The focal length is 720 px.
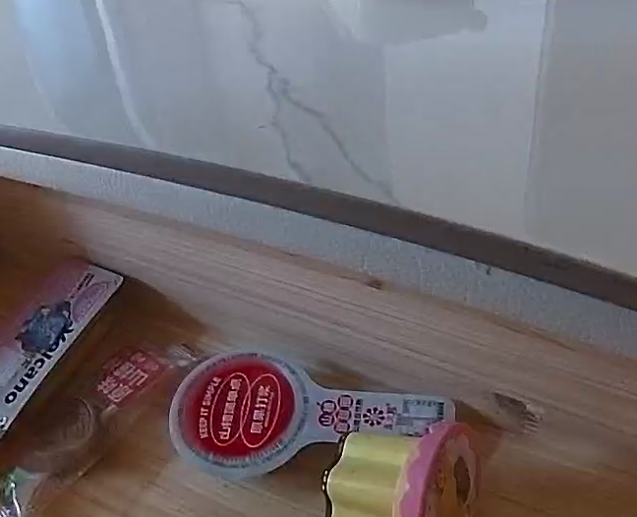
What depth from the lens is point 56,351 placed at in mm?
313

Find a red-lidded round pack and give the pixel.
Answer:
(243,418)

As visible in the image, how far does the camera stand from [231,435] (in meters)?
0.290

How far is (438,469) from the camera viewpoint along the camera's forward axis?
0.238 m

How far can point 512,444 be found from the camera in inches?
10.92

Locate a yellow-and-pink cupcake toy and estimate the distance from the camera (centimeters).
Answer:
(403, 495), 22.8 centimeters

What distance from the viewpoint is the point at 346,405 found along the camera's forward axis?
290mm

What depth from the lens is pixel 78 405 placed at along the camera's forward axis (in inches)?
12.45
